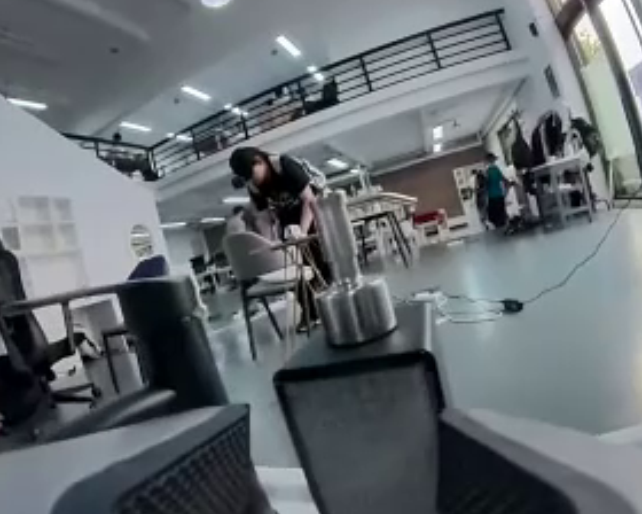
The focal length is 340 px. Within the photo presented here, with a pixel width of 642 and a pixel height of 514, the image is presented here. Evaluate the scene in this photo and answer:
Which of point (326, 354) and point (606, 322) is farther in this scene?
point (606, 322)

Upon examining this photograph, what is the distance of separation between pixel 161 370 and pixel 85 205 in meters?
4.637

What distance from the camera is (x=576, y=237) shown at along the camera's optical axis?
268.3cm

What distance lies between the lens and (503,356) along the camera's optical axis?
4.044 ft

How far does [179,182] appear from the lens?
6.613 metres

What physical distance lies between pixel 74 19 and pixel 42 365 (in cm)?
666.6

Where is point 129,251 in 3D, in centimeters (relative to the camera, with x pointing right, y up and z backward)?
(-256.7, 6.3, -437.0)

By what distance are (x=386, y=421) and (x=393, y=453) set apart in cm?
1.3

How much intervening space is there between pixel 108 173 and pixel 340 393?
5.273 metres

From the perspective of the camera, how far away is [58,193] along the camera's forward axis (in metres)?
3.458

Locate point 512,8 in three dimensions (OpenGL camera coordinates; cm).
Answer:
(292.1, 383.5, -418.3)

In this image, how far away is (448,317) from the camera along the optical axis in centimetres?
183.3

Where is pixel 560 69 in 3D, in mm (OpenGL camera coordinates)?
(3117, 2437, -3607)

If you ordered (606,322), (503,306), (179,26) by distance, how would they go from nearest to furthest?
(606,322)
(503,306)
(179,26)

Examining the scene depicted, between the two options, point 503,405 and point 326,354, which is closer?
point 326,354

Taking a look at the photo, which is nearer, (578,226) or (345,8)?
(578,226)

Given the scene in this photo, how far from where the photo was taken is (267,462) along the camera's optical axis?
104.1cm

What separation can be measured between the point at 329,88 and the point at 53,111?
6635mm

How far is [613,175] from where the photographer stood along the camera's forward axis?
350.0cm

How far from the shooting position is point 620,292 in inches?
53.04

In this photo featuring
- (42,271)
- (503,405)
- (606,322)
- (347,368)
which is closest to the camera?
(347,368)

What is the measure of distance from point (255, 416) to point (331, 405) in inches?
56.14

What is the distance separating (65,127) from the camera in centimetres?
743.6
